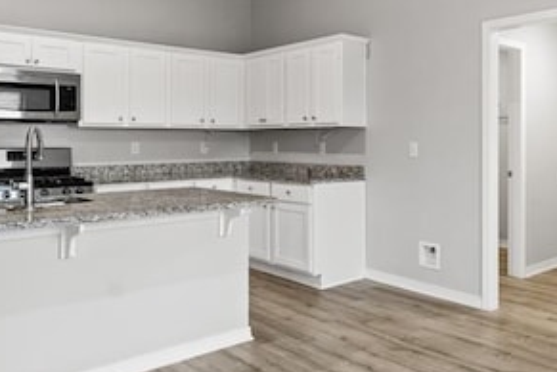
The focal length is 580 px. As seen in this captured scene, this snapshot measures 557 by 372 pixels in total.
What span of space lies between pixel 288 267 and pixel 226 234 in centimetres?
176

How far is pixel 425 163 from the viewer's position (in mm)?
4668

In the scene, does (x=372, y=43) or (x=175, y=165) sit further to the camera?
(x=175, y=165)

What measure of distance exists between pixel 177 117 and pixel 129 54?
2.48 ft

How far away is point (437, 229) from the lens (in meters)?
4.62

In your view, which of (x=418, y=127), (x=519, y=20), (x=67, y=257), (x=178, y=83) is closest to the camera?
(x=67, y=257)

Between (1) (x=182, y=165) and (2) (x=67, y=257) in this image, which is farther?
(1) (x=182, y=165)

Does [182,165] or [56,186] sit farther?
[182,165]

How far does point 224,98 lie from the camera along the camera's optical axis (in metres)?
6.03

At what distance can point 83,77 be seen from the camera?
5.09 meters

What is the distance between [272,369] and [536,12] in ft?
9.41

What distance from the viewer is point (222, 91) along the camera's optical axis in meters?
6.01

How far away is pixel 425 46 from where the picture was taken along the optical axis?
181 inches

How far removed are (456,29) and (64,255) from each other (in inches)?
125

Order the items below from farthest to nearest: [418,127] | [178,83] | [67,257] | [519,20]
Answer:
1. [178,83]
2. [418,127]
3. [519,20]
4. [67,257]

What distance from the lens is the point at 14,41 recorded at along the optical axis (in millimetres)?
4708

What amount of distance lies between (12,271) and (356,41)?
132 inches

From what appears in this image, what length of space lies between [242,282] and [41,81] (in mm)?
2517

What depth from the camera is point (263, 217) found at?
5.43 meters

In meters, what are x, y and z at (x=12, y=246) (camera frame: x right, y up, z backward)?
(-1.25, -0.27, -2.87)

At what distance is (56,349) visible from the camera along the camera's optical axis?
3049 mm

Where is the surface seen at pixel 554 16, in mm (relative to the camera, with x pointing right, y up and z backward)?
(1851, 1138, -3714)

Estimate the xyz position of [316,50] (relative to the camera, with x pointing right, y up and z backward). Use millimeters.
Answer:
(353, 1235, -5185)
